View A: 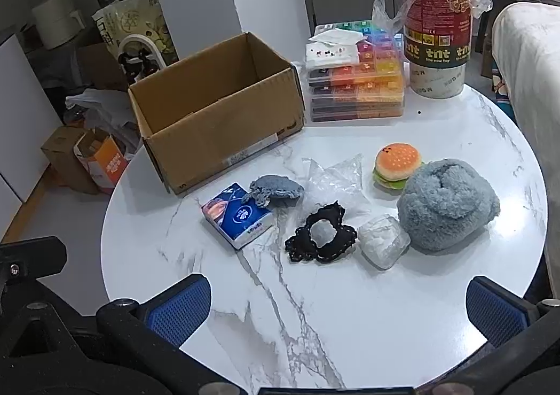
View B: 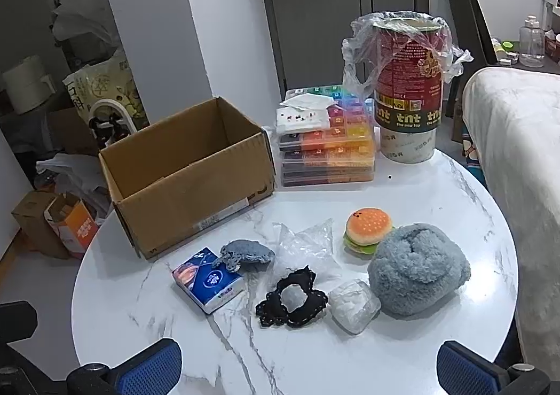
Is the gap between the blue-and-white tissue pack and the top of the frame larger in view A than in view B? no
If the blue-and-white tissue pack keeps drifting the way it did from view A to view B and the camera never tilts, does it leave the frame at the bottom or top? bottom
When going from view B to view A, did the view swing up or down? down
